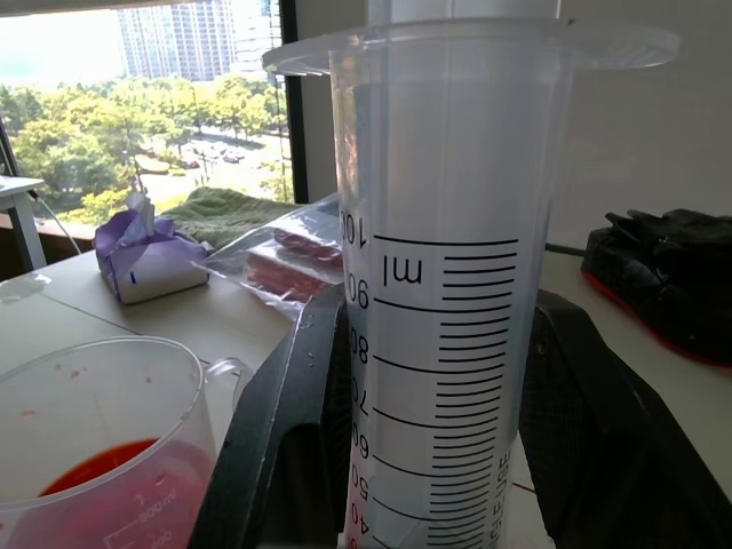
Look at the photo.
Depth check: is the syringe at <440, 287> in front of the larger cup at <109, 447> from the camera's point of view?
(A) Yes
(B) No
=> A
